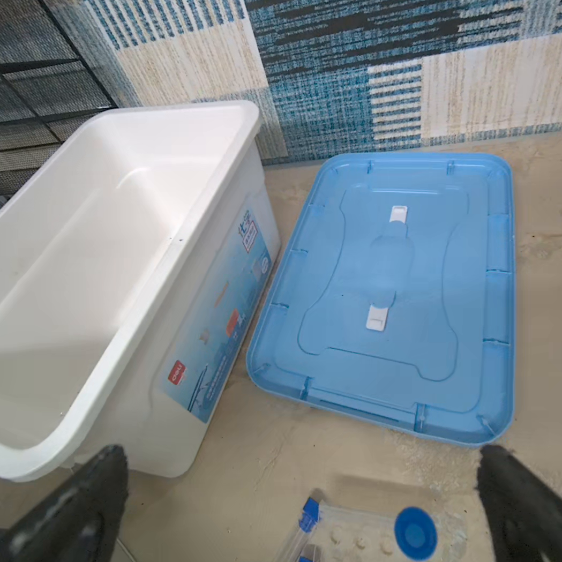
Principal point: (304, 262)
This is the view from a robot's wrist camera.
> Quick one: the blue lid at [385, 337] relative to the gripper fingertips, in cm, axes x right, y down, z forward?
(8.3, 1.7, 26.6)
